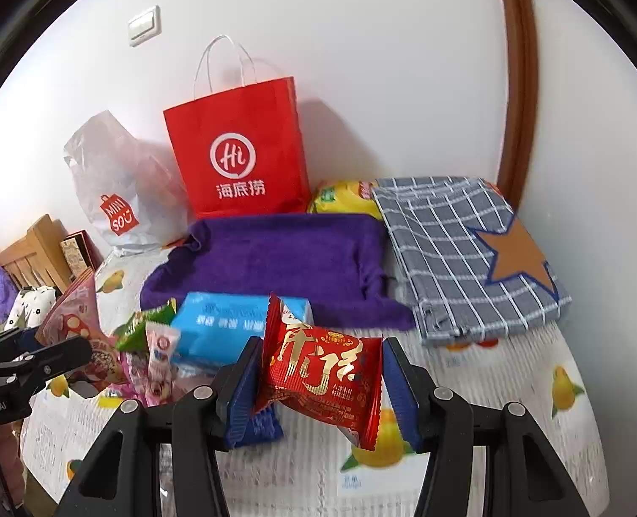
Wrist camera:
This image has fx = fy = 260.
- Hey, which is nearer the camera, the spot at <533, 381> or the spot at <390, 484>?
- the spot at <390, 484>
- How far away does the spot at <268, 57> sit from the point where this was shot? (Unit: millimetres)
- around 387 mm
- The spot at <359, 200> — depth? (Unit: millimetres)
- around 469 mm
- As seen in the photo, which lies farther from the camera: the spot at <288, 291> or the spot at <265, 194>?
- the spot at <265, 194>
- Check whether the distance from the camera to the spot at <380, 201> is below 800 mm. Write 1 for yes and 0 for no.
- 1
